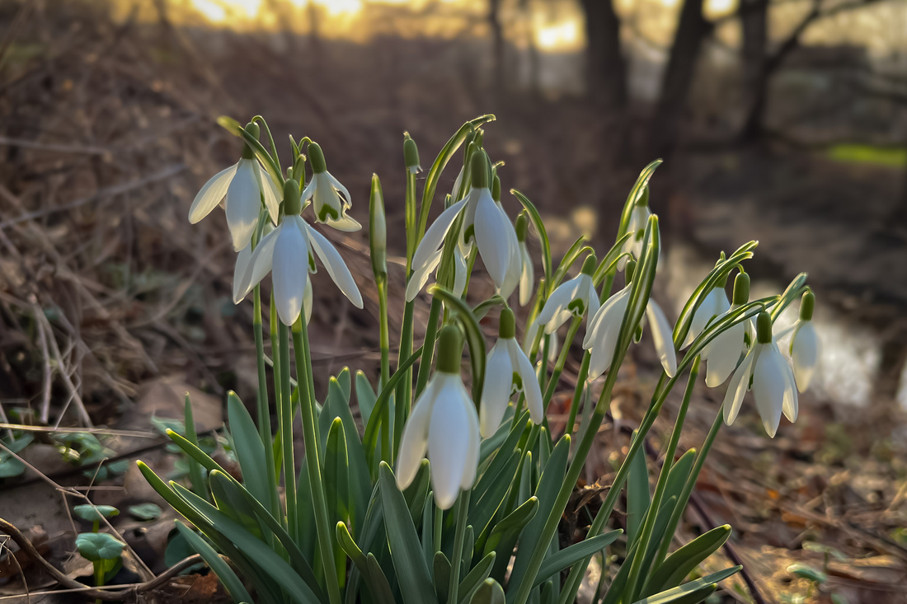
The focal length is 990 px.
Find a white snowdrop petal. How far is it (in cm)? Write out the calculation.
Location: (448, 440)
Edge pixels: (444, 509), (452, 373)
Size in the image = sqrt((452 - 444)**2 + (509 - 373)**2) = 136 px
True size ~ 3.0 cm
Depth = focal length * true size / size in the image = 990 * 3.0 / 136 = 21.8 cm
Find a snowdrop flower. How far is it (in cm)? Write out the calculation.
Location: (442, 428)
Edge pixels: (437, 504), (451, 326)
Size in the image = sqrt((451 - 437)**2 + (504 - 326)**2) = 179 px
True size ~ 4.0 cm
Depth = focal length * true size / size in the image = 990 * 4.0 / 179 = 22.1 cm
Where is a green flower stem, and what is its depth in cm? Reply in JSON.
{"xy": [317, 489], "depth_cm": 28.8}
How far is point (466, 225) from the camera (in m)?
0.27
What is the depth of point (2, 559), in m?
0.37
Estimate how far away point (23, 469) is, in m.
0.41
